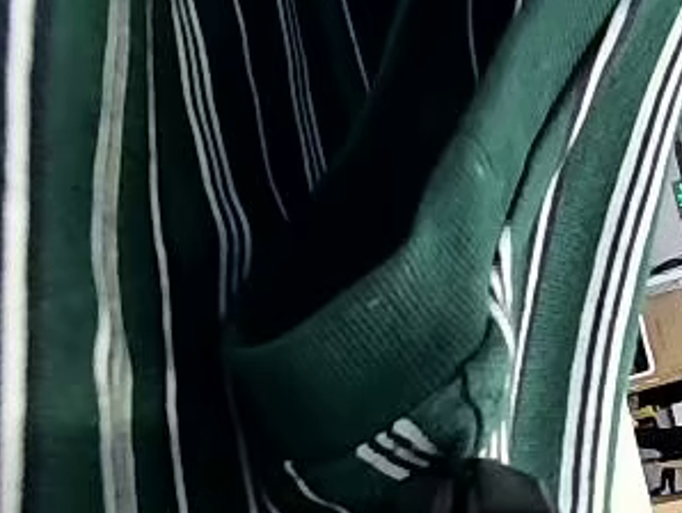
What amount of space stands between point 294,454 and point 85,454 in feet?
0.084

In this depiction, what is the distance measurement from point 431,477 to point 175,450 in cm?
4.2

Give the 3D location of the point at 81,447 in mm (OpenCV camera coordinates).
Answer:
(-32, 24, 92)

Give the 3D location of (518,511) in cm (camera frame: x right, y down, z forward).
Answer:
(1.9, 2.7, 7.0)

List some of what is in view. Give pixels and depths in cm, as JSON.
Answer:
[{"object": "shirt", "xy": [422, 301], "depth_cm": 8.5}]

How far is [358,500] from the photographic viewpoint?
9.3 centimetres

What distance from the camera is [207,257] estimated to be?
5.05 inches

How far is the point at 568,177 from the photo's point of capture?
10.8 centimetres

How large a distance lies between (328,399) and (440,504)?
0.076ft

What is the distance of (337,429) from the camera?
0.302 ft

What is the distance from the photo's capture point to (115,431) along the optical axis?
97 millimetres

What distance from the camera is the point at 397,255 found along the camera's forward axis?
87 mm

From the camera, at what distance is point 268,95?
0.158 metres

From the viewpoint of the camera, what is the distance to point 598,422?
12.2 centimetres
